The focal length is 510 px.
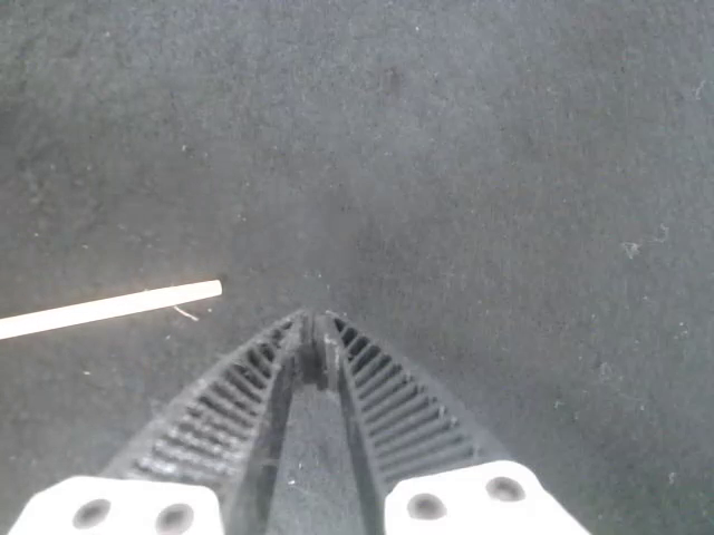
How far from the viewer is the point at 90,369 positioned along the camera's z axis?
153mm

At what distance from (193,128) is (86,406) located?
90 millimetres

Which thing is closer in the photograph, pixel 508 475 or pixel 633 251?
pixel 508 475

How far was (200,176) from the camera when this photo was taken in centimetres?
15.6

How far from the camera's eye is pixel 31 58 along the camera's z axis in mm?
160

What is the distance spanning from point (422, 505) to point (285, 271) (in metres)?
0.090

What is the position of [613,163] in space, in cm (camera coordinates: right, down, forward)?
(7.9, -2.9, 15.3)

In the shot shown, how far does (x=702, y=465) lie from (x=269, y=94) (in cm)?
17.0

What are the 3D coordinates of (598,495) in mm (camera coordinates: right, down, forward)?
(72, 68, 147)

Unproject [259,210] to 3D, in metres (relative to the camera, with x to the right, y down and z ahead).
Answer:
(-0.028, -0.015, 0.155)

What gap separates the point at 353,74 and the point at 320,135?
0.071 feet

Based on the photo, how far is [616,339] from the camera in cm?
15.0

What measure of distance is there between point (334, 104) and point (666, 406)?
13.3 cm

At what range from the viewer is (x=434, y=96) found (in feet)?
0.510

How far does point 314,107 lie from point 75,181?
77 millimetres

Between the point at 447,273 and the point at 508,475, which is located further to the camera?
the point at 447,273

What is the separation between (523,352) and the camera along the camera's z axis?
0.150m

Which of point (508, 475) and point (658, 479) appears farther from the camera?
point (658, 479)

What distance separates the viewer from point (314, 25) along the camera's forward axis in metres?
0.158

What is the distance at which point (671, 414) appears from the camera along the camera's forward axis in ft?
0.486

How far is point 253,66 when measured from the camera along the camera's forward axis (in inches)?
6.20
